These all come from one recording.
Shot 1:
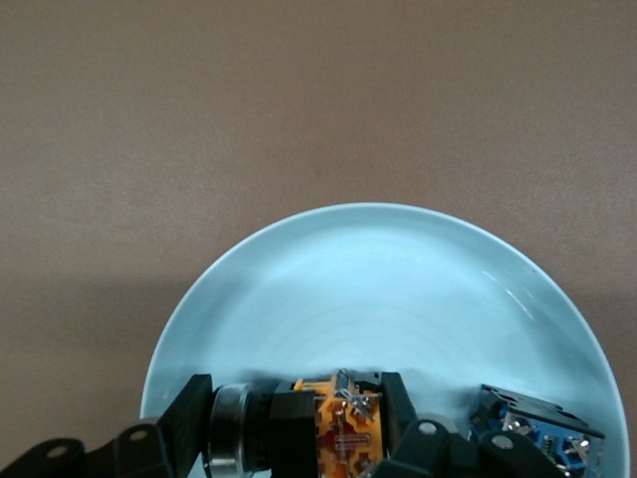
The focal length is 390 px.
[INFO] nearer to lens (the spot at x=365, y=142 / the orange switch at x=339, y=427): the orange switch at x=339, y=427
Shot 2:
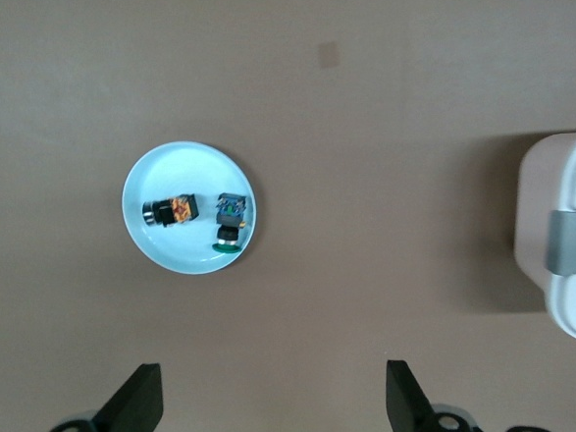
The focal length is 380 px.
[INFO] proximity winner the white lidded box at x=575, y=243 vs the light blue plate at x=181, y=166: the white lidded box
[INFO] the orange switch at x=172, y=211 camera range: 0.513 meters
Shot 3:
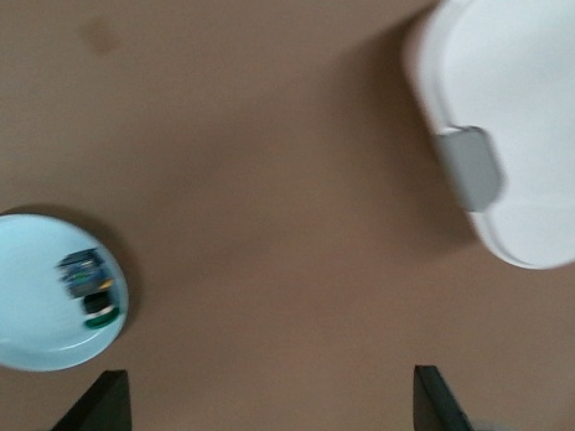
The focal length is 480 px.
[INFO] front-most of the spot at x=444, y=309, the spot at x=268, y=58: the spot at x=268, y=58
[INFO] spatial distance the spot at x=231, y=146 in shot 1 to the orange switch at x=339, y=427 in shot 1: 0.127 meters
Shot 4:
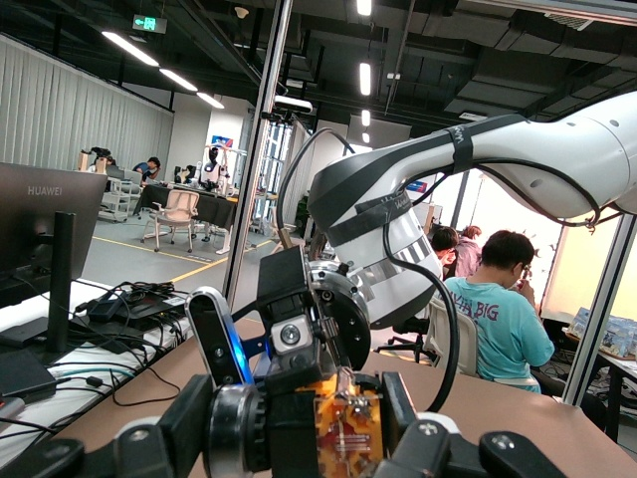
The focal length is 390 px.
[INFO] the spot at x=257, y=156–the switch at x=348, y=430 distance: 1.196 meters
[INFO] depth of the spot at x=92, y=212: 1.101 meters
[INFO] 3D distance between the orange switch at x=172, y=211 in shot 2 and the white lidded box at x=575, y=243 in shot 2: 0.462 meters
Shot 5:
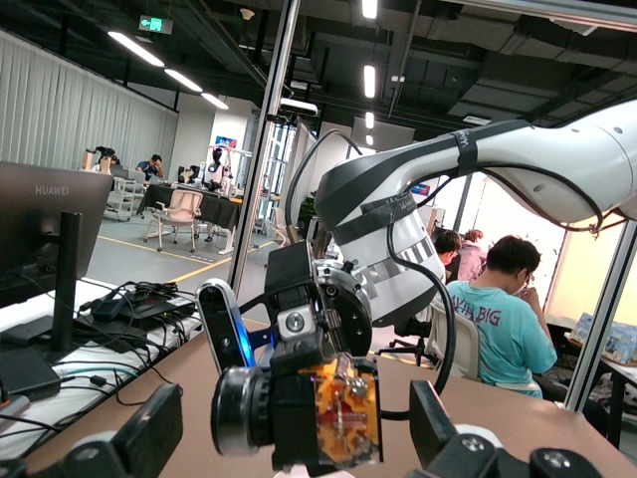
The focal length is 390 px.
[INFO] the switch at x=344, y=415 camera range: 0.219 meters
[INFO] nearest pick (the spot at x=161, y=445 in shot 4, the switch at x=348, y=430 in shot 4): the spot at x=161, y=445 in shot 4
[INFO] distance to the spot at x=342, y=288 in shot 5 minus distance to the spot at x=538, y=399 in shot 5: -0.928 meters
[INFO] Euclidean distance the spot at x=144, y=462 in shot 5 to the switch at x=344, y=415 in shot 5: 0.125 meters
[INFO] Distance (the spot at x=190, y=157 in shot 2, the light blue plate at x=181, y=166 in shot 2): 0.019 meters
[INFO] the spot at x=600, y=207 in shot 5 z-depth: 0.448 meters
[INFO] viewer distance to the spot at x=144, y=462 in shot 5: 0.118 meters
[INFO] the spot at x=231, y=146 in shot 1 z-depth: 0.176 meters
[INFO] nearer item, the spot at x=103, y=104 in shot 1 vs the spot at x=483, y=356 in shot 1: the spot at x=483, y=356 in shot 1
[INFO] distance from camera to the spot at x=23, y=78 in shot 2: 0.517 meters
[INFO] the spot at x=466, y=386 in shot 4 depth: 1.236 meters
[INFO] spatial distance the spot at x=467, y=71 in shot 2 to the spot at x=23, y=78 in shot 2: 0.577 meters
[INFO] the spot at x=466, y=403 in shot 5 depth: 1.132 meters
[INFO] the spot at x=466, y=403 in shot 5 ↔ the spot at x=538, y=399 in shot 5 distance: 0.328 meters
